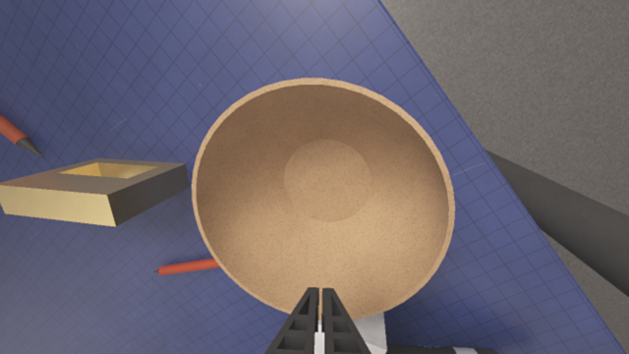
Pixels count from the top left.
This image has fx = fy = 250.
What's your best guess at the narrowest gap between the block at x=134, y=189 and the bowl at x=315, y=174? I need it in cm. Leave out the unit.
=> 5.0
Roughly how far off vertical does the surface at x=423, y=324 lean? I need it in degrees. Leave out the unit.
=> 90
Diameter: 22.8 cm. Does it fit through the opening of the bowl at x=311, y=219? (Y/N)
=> N
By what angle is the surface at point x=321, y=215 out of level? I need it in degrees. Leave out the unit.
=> 1
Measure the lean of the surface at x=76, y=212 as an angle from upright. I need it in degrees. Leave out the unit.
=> 90
